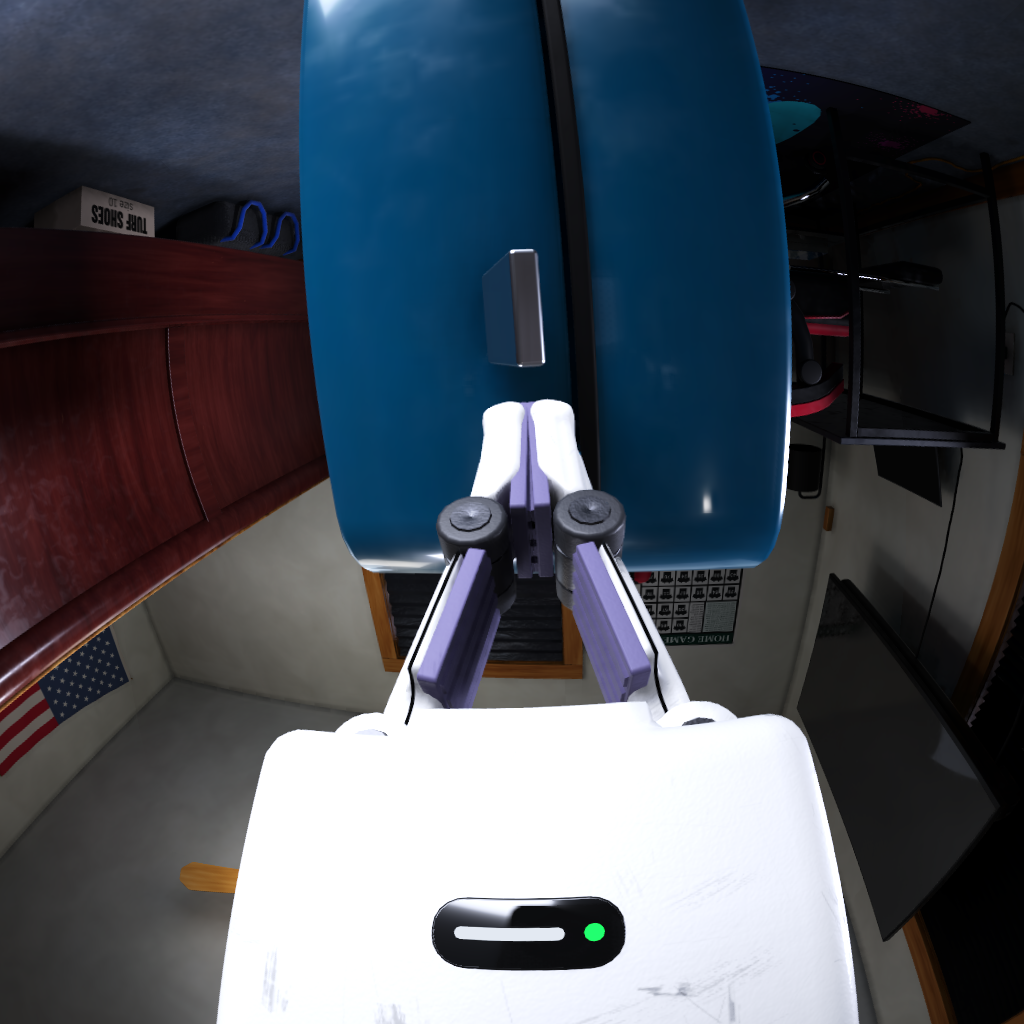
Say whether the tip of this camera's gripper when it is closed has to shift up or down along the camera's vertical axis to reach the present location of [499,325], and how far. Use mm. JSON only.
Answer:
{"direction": "up", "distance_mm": 57}

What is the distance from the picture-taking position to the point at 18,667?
0.460 m

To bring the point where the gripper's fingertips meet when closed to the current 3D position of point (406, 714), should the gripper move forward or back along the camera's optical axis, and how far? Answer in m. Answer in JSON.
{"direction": "back", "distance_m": 0.056}

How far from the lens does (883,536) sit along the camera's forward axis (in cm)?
154.5

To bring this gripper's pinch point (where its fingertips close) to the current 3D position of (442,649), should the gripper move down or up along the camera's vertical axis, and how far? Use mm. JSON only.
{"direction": "down", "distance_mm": 36}

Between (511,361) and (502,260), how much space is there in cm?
3.6

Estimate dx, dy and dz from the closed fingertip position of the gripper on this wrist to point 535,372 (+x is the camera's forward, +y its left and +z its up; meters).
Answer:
(0.085, -0.005, 0.050)

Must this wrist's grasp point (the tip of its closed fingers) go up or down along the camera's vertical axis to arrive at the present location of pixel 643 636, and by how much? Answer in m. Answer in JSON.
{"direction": "down", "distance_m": 0.033}

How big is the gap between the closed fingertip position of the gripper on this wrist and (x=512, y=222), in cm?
13.3

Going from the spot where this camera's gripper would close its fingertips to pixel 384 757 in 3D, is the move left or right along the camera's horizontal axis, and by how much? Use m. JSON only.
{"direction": "left", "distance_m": 0.020}

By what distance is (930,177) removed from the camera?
64.8 centimetres

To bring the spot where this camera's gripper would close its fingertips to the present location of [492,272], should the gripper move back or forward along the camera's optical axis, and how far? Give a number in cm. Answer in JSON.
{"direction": "forward", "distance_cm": 4.1}

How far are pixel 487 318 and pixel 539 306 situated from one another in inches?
2.04

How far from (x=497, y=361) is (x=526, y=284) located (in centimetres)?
4.5

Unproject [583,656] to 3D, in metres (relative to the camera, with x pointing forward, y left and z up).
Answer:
(2.508, -0.370, -0.748)

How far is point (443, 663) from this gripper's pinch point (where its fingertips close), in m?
0.070

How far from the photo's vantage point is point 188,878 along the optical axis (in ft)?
4.574

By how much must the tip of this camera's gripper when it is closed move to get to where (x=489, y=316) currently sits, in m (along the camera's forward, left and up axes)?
(0.059, 0.014, 0.067)

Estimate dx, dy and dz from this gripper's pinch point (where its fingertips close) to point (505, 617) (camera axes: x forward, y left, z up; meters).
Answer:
(2.366, 0.038, -0.546)

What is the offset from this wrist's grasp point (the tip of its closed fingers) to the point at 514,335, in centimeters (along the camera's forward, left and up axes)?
(2.1, 0.4, 4.5)
